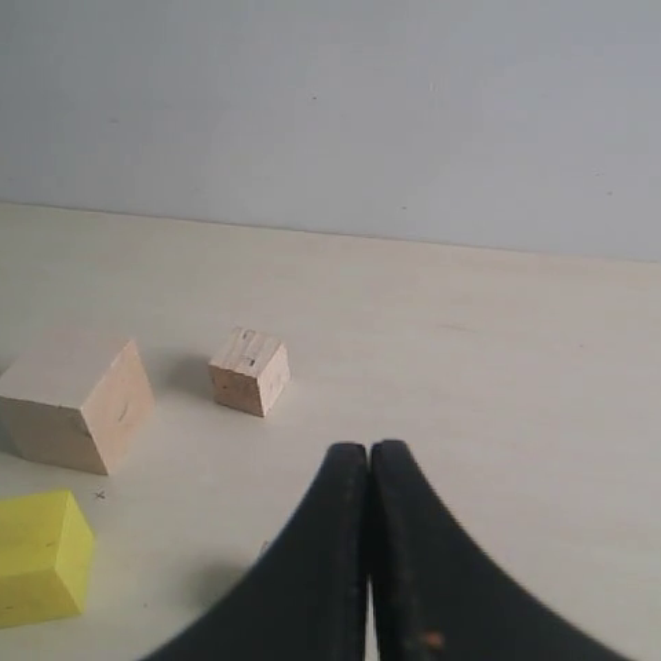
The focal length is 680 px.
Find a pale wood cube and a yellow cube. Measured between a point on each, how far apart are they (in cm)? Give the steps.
Pale wood cube: pixel (76, 395), depth ≈ 50.1 cm
Yellow cube: pixel (24, 570), depth ≈ 41.8 cm
Offset in the image plane ≈ 9.5 cm
Depth offset = 50.1 − 41.8 = 8.3 cm
Straight-line distance = √(offset in the image plane² + depth offset²) = √(9.5² + 8.3²) = 12.6 cm
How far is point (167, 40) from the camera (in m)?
0.68
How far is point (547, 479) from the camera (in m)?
0.52
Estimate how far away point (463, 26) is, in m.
0.61
